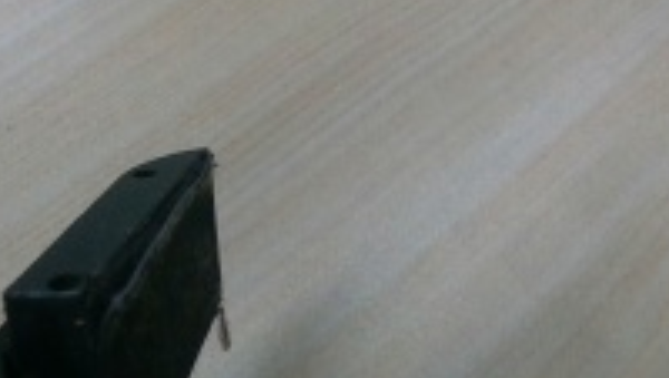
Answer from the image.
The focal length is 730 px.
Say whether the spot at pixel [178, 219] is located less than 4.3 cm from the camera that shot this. no
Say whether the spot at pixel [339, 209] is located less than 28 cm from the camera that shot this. yes
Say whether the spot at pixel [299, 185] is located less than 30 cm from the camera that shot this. yes
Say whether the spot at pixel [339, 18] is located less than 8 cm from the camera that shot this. no
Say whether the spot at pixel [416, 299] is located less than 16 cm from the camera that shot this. yes
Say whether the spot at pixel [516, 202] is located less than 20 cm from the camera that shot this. yes
